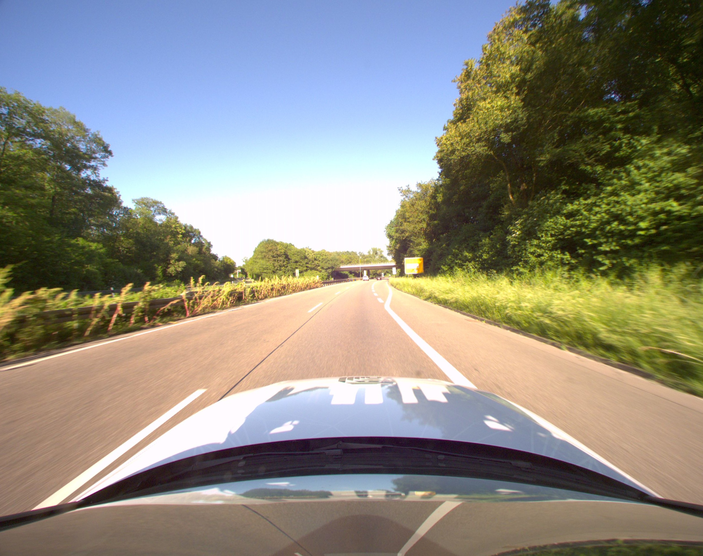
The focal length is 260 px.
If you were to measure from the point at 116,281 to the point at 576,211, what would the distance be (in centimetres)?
4942

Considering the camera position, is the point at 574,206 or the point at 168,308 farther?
the point at 574,206

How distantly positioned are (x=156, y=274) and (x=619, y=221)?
206ft

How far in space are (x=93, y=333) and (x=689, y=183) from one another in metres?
15.7

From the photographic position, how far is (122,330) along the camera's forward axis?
6.71 metres

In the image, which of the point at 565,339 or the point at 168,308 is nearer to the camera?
the point at 565,339

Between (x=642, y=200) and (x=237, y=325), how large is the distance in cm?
1261

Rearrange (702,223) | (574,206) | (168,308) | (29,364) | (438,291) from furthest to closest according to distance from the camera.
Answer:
(438,291), (574,206), (168,308), (702,223), (29,364)

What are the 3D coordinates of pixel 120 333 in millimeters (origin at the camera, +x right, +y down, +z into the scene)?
(-5810, 1386, 6466)

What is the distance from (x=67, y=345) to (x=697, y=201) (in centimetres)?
1494

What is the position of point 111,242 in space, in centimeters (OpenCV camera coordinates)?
(-5087, -704, 5453)

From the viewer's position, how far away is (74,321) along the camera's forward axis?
21.4 ft

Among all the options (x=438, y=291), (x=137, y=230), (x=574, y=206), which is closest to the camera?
(x=574, y=206)

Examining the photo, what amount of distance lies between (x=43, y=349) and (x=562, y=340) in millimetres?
10657

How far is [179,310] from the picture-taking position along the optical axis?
9.92 meters

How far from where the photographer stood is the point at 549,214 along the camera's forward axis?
40.4 feet

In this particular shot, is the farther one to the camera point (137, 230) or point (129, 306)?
point (137, 230)

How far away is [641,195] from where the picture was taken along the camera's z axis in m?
7.96

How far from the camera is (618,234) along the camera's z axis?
851 cm

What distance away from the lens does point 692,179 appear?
6736 millimetres

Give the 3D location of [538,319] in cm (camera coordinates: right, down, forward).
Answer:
(466, 109, 673)

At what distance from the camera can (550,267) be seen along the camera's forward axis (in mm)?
11400

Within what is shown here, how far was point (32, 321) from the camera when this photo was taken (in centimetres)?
526
